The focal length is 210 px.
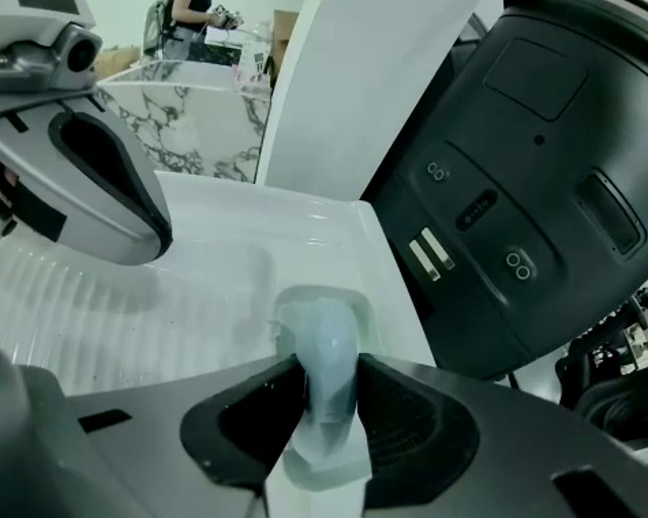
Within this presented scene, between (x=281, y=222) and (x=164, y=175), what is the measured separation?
13.1 cm

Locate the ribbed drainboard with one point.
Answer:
(104, 300)

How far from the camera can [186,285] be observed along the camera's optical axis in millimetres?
178

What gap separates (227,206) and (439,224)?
366 mm

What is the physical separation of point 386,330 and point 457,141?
0.38 meters

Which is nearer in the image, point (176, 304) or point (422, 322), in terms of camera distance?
point (176, 304)

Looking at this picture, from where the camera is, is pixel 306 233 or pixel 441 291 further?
pixel 441 291

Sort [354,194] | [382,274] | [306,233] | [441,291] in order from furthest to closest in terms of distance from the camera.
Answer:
1. [354,194]
2. [441,291]
3. [306,233]
4. [382,274]

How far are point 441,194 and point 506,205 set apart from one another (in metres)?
0.13

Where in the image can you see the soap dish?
(285, 308)

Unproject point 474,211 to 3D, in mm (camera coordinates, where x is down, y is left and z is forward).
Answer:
(-82, -260, 304)

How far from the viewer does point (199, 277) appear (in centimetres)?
18.4

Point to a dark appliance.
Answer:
(566, 143)

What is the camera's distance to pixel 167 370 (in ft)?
0.44

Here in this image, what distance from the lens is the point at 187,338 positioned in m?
0.16

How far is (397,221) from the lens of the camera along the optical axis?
458 mm

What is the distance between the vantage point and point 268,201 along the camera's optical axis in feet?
0.68

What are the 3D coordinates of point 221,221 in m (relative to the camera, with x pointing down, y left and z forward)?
(-0.035, 0.097, 0.185)

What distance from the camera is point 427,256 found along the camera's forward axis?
393 mm

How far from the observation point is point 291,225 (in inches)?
8.07
